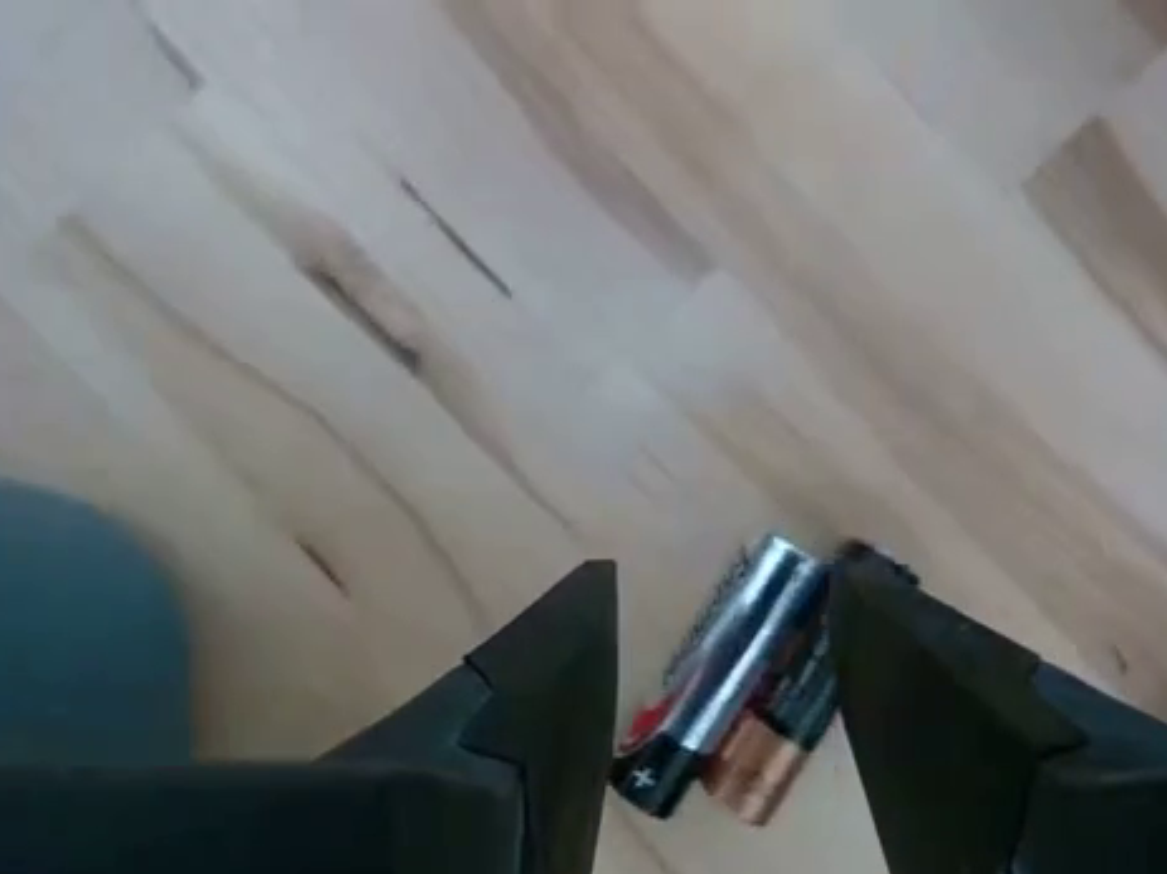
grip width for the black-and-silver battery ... 1.3 cm
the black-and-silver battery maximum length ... 4.8 cm
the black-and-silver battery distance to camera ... 13.2 cm
